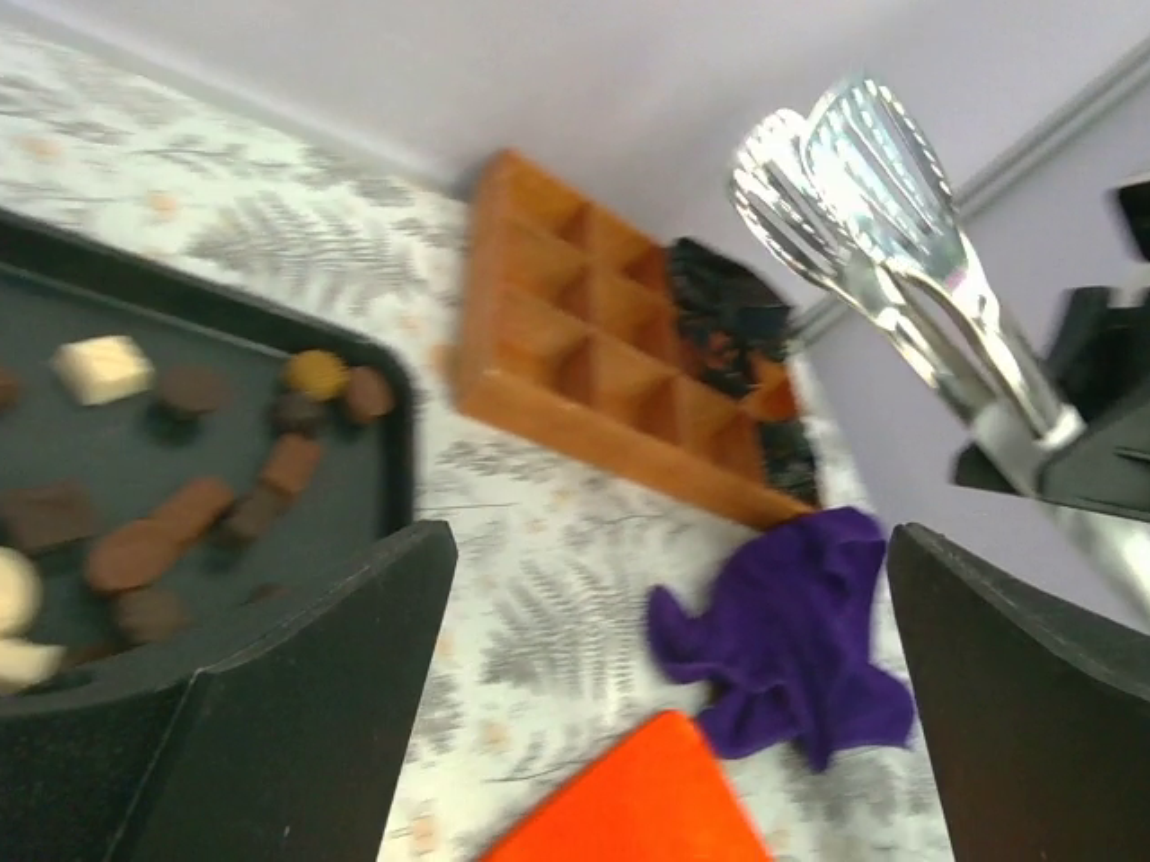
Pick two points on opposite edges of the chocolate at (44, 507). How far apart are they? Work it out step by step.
Real size ≈ 2.6 cm
Edges: (38, 486), (57, 546)
Size in the image = √((57 - 38)² + (546 - 486)²) = 63 px
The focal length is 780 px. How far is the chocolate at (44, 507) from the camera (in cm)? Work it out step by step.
Distance from the camera = focal length × real size / size in the image = 780 × 2.6 / 63 = 32.2 cm
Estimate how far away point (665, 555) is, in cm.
58.7
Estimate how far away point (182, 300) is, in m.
0.41
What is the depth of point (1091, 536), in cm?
31.5
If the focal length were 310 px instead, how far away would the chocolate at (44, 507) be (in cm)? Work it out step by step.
Distance from the camera = focal length × real size / size in the image = 310 × 2.6 / 63 = 12.8 cm
